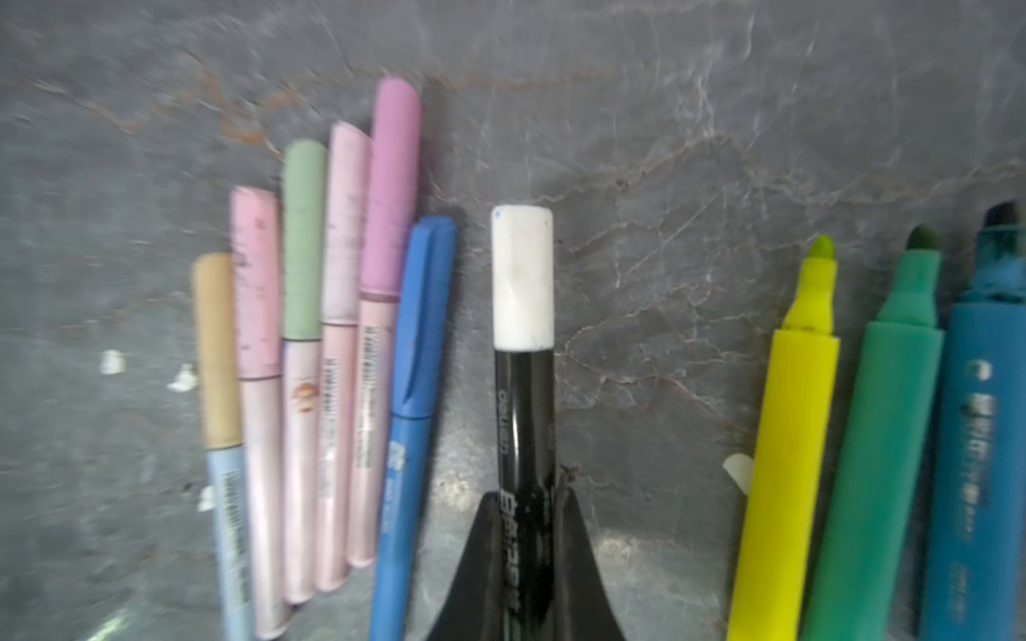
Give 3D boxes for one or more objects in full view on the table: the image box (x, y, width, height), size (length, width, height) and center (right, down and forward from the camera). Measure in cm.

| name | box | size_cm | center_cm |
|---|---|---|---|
| pink pen | [347, 77, 74, 490] | [13.5, 1.3, 1.7] | [-3.9, 0.3, 11.4] |

